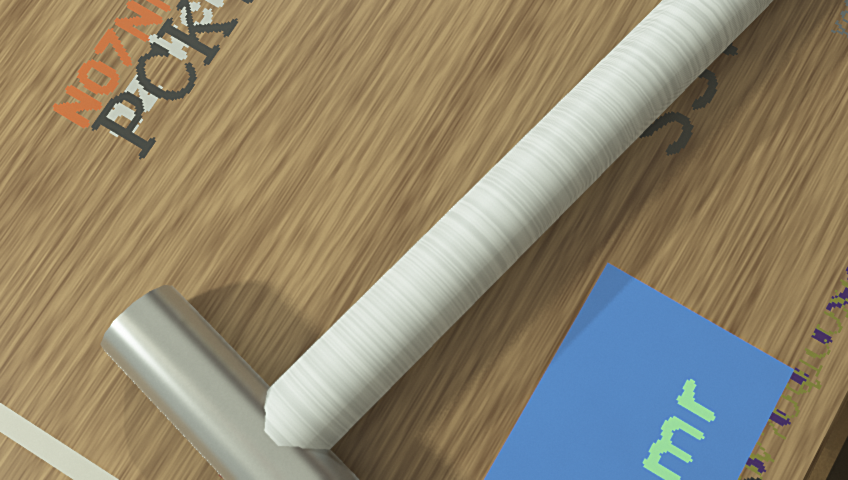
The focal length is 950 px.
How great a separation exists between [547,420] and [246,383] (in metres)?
0.090

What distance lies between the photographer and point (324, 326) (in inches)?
11.49

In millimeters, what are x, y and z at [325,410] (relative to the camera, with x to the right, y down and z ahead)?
(-27, 47, 262)

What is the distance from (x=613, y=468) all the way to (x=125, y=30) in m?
0.209

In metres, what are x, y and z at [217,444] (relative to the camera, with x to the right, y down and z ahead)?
(-0.057, 0.056, 0.260)

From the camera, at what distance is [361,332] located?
266 mm

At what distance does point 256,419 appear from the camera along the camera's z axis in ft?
0.857

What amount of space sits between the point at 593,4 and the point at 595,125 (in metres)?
0.057

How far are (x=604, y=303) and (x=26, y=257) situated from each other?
181 millimetres

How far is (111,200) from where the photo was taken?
0.301 metres

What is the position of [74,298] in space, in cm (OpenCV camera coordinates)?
(-10.9, 1.8, 29.4)

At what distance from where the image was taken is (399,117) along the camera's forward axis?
30.6 centimetres

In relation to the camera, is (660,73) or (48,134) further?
(48,134)

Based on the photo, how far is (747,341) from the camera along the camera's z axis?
0.290 metres

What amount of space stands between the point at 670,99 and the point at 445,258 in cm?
8.6

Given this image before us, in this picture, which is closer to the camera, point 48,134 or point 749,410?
point 749,410

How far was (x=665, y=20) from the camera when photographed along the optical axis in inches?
11.29

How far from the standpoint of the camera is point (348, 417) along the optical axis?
26.7cm

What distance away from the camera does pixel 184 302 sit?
0.278 metres

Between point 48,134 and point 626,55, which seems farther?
point 48,134

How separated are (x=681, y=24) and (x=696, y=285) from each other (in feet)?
0.261
